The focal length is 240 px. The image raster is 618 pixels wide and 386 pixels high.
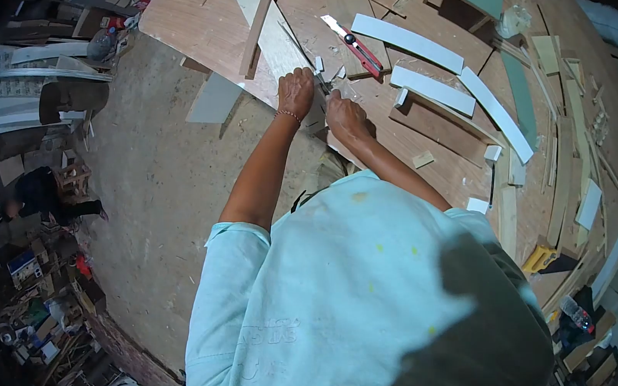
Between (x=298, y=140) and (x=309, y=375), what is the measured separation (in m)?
1.24

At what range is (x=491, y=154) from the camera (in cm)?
39.6

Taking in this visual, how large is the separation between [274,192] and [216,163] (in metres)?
1.21

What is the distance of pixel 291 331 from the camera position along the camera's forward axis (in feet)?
0.59

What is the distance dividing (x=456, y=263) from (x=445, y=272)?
1.6 cm

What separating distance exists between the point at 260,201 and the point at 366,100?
1.080 ft

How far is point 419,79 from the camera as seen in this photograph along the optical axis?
43.7cm

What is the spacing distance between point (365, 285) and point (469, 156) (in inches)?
17.11

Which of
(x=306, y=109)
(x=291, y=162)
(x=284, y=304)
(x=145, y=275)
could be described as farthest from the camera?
(x=145, y=275)

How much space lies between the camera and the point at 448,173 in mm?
475

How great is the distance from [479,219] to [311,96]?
353mm

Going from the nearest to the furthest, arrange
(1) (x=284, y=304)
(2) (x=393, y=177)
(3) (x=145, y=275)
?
(1) (x=284, y=304)
(2) (x=393, y=177)
(3) (x=145, y=275)

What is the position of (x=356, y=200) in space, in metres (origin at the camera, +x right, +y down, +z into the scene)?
(0.065, 0.010, 0.322)

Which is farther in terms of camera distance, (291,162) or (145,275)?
(145,275)

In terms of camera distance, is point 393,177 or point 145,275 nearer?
point 393,177

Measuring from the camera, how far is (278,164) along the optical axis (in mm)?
345

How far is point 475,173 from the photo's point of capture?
1.515ft

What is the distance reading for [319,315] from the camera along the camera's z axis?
0.18m

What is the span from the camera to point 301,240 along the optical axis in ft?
0.86

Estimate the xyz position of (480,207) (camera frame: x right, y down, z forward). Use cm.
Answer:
(41.7, 3.2, 46.6)

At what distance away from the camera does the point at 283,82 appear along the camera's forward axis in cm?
41.9

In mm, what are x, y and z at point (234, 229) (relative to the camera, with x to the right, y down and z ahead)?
(-86, 42, 262)

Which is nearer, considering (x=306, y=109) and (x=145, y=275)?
(x=306, y=109)
